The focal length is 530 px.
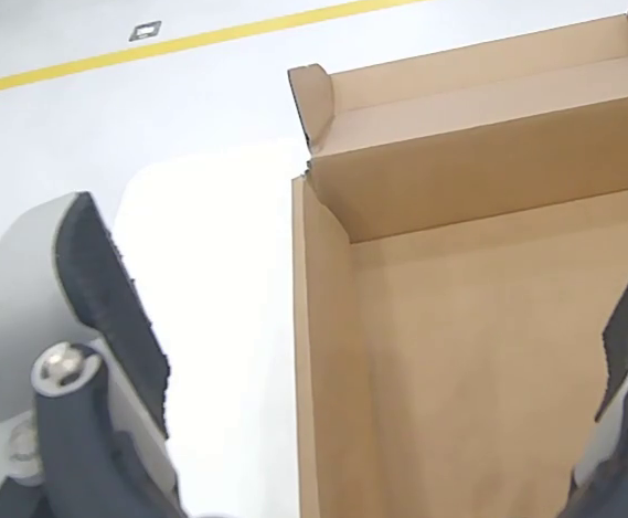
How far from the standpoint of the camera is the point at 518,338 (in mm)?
282

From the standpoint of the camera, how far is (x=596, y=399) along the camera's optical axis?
0.827ft

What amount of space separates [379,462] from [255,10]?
2123mm

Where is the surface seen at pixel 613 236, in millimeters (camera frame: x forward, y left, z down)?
(305, -182, -13)

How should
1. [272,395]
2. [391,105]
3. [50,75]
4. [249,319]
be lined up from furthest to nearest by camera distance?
1. [50,75]
2. [391,105]
3. [249,319]
4. [272,395]

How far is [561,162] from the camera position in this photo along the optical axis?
31.3 centimetres

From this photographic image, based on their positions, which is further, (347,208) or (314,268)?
(347,208)

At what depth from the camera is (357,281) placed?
1.086 ft

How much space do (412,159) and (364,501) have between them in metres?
0.188

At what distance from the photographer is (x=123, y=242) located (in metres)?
0.411

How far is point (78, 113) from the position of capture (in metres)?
1.927

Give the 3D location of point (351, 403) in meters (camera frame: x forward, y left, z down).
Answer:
(0.252, -0.018, 0.068)

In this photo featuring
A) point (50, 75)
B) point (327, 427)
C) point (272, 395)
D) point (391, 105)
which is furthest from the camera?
point (50, 75)

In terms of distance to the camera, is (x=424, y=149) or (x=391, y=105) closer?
(x=424, y=149)

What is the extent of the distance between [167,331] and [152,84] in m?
1.774

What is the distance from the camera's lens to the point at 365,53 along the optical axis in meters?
1.723

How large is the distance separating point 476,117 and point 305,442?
0.218 m

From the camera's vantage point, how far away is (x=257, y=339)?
0.334 metres

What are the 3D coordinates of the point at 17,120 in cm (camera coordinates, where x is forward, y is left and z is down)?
(199.4, 110.1, -51.1)

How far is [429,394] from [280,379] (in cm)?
8.7

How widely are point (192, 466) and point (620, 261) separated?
0.267 metres

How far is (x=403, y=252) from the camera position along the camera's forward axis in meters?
0.337

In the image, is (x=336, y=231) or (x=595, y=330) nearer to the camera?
(x=595, y=330)
